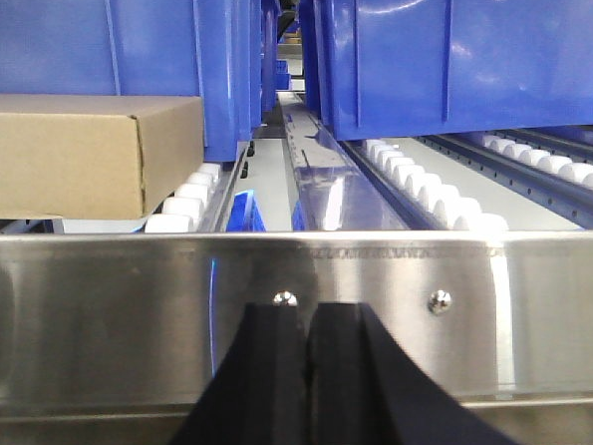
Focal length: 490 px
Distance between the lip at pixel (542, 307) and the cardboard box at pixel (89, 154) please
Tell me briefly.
Best guess: 8.0 in.
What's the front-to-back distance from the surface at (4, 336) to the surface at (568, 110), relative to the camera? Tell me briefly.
The surface at (568, 110) is 15.1 in farther back.
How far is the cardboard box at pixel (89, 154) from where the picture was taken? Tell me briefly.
Close to 8.9 in.
